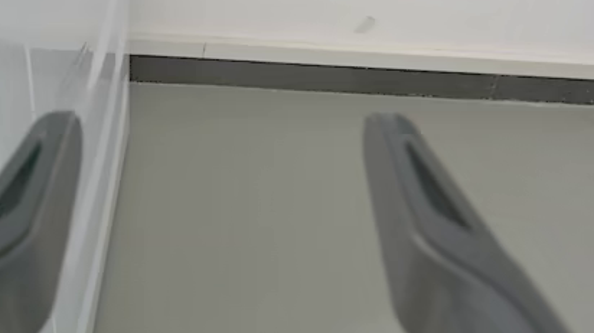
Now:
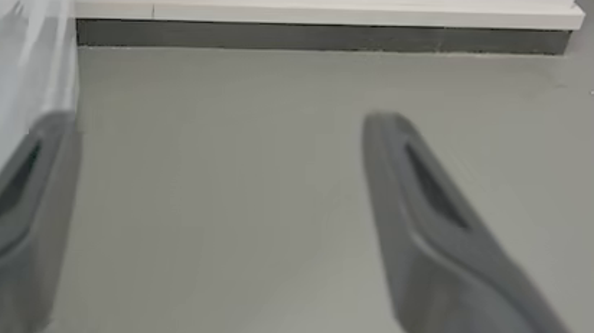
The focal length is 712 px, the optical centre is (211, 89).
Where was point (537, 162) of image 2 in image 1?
out of view
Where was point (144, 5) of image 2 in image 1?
[197, 43]
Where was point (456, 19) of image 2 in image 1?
[511, 67]
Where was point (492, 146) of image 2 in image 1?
[547, 199]
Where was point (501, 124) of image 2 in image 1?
[556, 176]
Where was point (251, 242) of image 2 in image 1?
[300, 289]
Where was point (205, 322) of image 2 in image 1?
out of view
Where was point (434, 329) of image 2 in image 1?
on the gripper
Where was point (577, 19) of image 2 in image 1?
out of view
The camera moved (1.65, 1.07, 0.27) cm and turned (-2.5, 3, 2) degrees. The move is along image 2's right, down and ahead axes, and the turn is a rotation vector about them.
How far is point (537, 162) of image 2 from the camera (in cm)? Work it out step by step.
Same point in image 1: out of view, so can't triangulate
Depth by eye ~ 82.0 cm
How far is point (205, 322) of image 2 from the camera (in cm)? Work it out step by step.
Same point in image 1: out of view, so can't triangulate
Depth by eye ~ 63.4 cm
